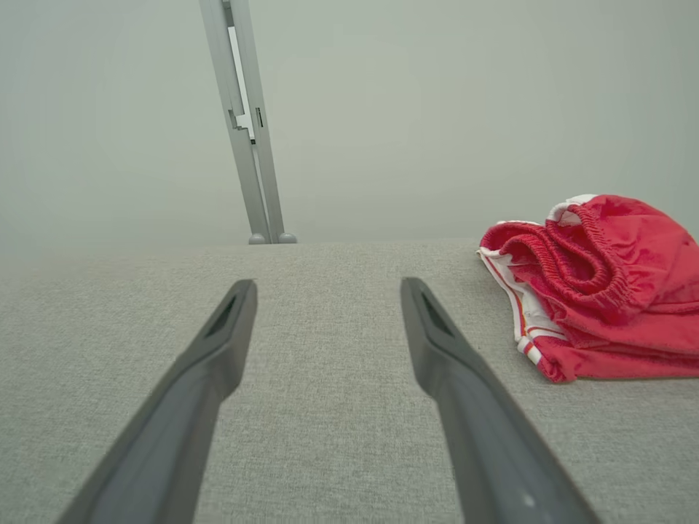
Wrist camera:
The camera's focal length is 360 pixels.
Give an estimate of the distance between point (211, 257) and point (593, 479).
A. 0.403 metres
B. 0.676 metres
A
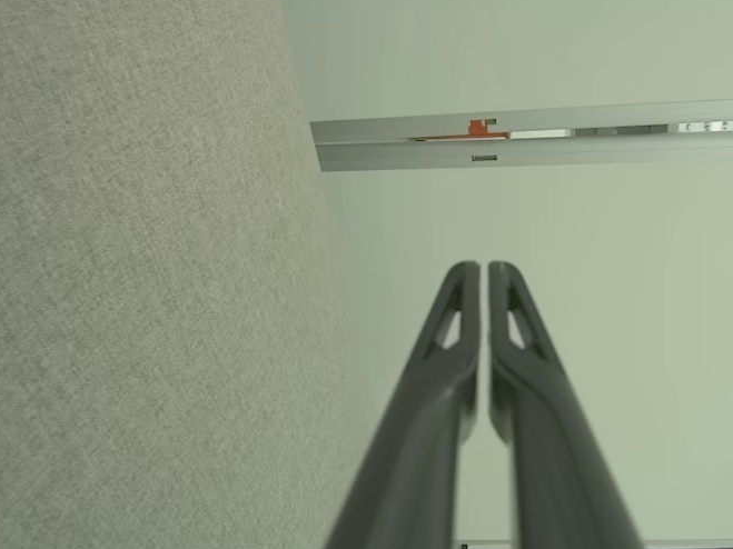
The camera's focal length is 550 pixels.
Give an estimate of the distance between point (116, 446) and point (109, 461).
0.006 metres.
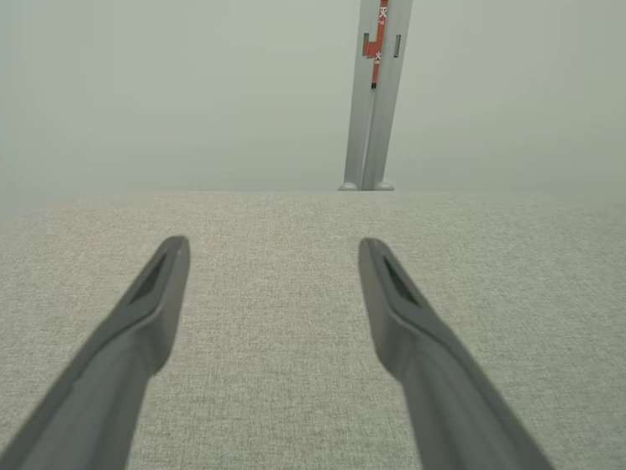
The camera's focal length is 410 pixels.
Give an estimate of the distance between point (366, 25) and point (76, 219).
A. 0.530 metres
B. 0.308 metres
A
